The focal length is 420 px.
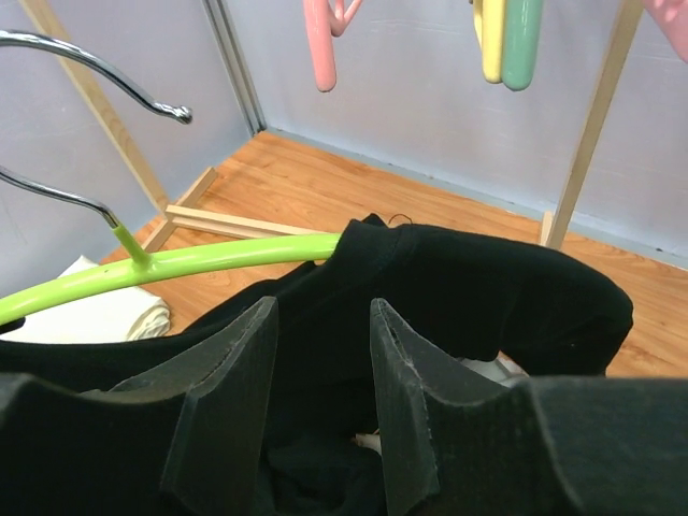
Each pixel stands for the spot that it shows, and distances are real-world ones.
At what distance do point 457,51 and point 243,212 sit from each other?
1.376ft

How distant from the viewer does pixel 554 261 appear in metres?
0.177

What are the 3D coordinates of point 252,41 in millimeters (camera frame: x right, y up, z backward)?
(-165, 397, -772)

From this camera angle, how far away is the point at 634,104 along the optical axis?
470mm

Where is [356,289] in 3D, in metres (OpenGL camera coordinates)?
(0.006, -0.014, -0.169)

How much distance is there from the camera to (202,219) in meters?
0.703

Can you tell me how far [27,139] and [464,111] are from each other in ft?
2.095

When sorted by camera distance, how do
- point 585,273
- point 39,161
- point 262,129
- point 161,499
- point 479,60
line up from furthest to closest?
1. point 262,129
2. point 39,161
3. point 479,60
4. point 585,273
5. point 161,499

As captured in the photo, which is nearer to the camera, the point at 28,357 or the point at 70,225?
the point at 28,357

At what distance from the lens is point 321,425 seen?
0.270m

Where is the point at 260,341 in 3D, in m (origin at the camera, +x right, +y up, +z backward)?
(-0.022, -0.024, -0.116)

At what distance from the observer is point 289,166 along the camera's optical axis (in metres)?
0.797

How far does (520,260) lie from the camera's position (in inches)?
6.80

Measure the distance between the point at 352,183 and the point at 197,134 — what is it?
338 mm

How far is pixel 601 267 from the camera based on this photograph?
21.59 inches

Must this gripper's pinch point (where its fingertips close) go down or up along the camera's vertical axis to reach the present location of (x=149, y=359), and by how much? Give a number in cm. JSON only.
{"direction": "down", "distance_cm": 2.4}

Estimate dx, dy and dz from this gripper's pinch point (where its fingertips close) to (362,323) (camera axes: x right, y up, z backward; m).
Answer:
(0.016, -0.011, -0.043)

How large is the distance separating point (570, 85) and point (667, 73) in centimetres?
9.2

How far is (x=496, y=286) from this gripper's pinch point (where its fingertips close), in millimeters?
78

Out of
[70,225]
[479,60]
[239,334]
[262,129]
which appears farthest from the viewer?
[262,129]

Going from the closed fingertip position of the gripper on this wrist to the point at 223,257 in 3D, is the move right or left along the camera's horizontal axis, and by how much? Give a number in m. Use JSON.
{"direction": "left", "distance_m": 0.035}

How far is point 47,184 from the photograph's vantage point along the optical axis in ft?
2.117

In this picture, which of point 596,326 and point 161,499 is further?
point 596,326

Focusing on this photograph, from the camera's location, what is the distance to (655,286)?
517 millimetres

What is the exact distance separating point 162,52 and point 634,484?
842 millimetres

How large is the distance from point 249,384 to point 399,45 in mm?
604

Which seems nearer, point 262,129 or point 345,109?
point 345,109
